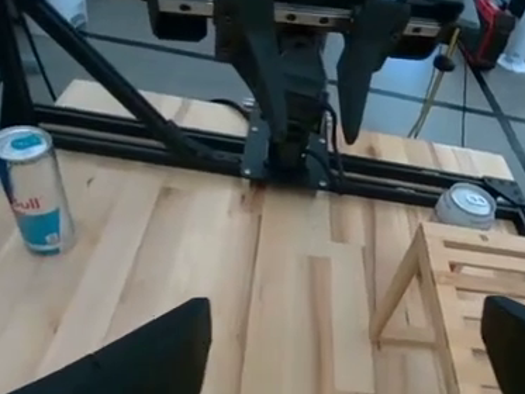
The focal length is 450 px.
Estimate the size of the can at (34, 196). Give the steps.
Physical size ~ 13.5 cm
Opposite edges: (16, 126), (49, 253)
Size in pixels = sqrt((49 - 16)**2 + (253 - 126)**2) = 131 px
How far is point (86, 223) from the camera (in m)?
0.54
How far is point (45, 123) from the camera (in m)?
0.64
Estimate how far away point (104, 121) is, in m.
0.66
